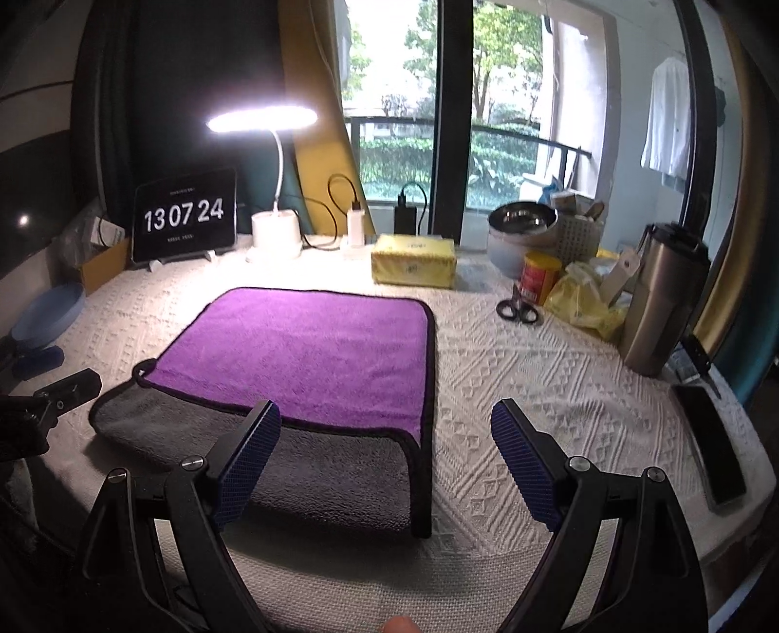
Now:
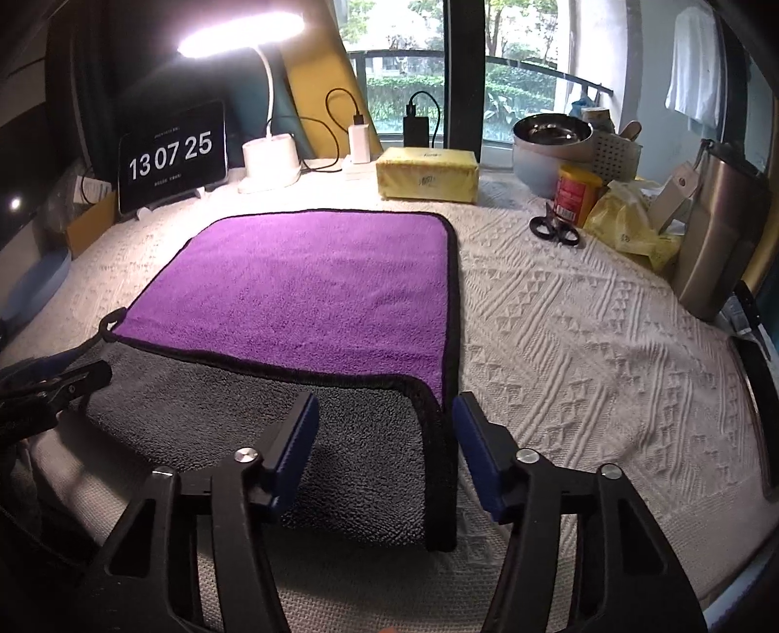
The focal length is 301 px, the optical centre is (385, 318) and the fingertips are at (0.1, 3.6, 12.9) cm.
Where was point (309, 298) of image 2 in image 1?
[320, 369]
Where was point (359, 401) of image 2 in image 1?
[363, 445]
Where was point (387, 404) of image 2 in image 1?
[382, 446]
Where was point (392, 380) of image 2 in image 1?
[386, 431]
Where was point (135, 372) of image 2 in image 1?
[176, 416]
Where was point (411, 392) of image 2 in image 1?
[399, 439]
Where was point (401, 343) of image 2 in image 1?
[391, 406]
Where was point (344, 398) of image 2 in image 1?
[353, 443]
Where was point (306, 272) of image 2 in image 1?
[316, 348]
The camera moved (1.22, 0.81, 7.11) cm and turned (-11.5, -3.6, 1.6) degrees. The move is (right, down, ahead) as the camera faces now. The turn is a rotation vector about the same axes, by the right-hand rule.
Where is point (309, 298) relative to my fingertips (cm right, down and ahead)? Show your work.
Match in image 1: (320, 369)
Lens distortion: small
Corrected for the turn = (320, 369) rotated by (11.5, 3.6, -1.6) degrees = (341, 309)
Parallax in x = 341 − 309 = 32 px
Pixels from centre = 341 − 385 = -44 px
Depth = (focal length × move right − pixels from centre × move ahead) / parallax = (301 × 1.22 − (-44) × 7.11) / 32 = (367.22 − (-312.84)) / 32 = 680.06 / 32 = 21.3 cm
Right of the camera ≈ -5.5 cm
Down from the camera ≈ -1.5 cm
From the fingertips = (right, down, depth) − fingertips = (-5.5, -1.5, 21.3) − (0.1, 3.6, 12.9) = (-5.6, -5.1, 8.4) cm
Would the fingertips close on that exact spot? no
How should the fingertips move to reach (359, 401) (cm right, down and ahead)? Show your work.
Match in image 1: (363, 445)
Lens distortion: small
Corrected for the turn = (363, 445) rotated by (11.5, 3.6, -1.6) degrees = (385, 379)
Parallax in x = 385 − 359 = 26 px
Pixels from centre = 385 − 385 = 0 px
Depth = (focal length × move right − pixels from centre × move ahead) / parallax = (301 × 1.22 − 0 × 7.11) / 26 = (367.22 − 0) / 26 = 367.22 / 26 = 14.1 cm
Right of the camera = (x − centre x) × depth / focal length = (359 − 385) × 14.1 / 301 = -1.2 cm
Down from the camera = (y − centre y) × depth / focal length = (401 − 318) × 14.1 / 301 = 3.9 cm
From the fingertips = (right, down, depth) − fingertips = (-1.2, 3.9, 14.1) − (0.1, 3.6, 12.9) = (-1.3, 0.3, 1.2) cm
Would the fingertips close on that exact spot? maybe
